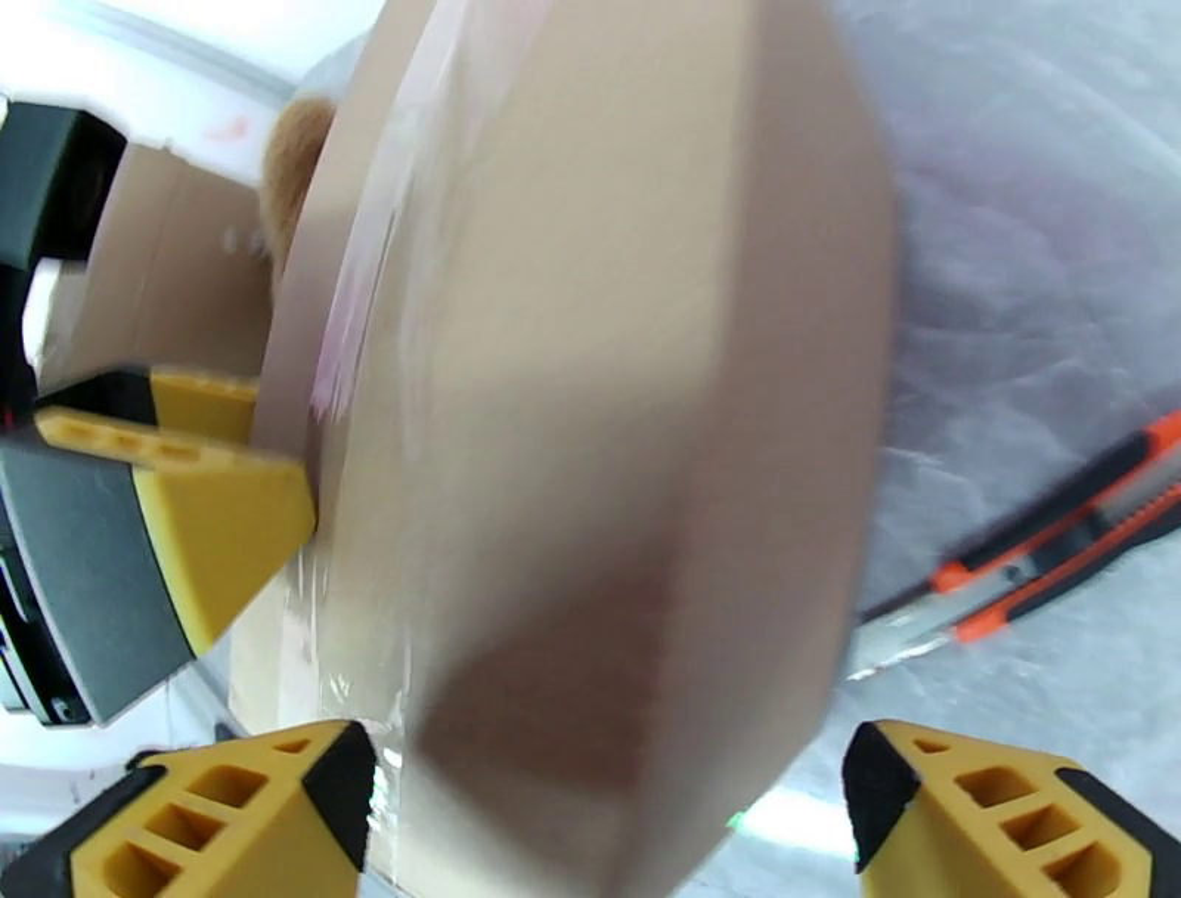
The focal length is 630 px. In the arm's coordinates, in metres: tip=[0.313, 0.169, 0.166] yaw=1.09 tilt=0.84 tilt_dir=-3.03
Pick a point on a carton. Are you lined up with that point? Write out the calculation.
Carton: pixel (620, 384)
Spot straight below the gripper: (622, 759)
Offset right in the image ≈ 0.010 m
Offset up in the image ≈ 0.055 m
Image right, in the arm's axes = (cos(yaw), sin(yaw)) = (cos(1.09), sin(1.09)) = (0.462, 0.887)
Image up, in the arm's axes = (-sin(yaw), cos(yaw)) = (-0.887, 0.462)
Move = offset right × image right + offset up × image up = 0.010 × (0.462, 0.887) + 0.055 × (-0.887, 0.462) = (-0.044, 0.034) m
New position = tip + move = (0.313, 0.169) + (-0.044, 0.034) = (0.269, 0.203) m
Length of the move = √((-0.044)² + 0.034²) = 0.056 m
Lined up (within 0.02 m)? 0.056 ≥ 0.02, so no
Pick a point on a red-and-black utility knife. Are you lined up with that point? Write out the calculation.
Red-and-black utility knife: pixel (1034, 547)
Spot straight below the gripper: (622, 759)
Offset right in the image ≈ 0.079 m
Offset up in the image ≈ 0.030 m
Image right, in the arm's axes = (cos(yaw), sin(yaw)) = (cos(1.09), sin(1.09)) = (0.462, 0.887)
Image up, in the arm's axes = (-sin(yaw), cos(yaw)) = (-0.887, 0.462)
Move = offset right × image right + offset up × image up = 0.079 × (0.462, 0.887) + 0.030 × (-0.887, 0.462) = (0.010, 0.084) m
New position = tip + move = (0.313, 0.169) + (0.010, 0.084) = (0.323, 0.253) m
Length of the move = √(0.010² + 0.084²) = 0.085 m
Lined up (within 0.02 m)? 0.085 ≥ 0.02, so no
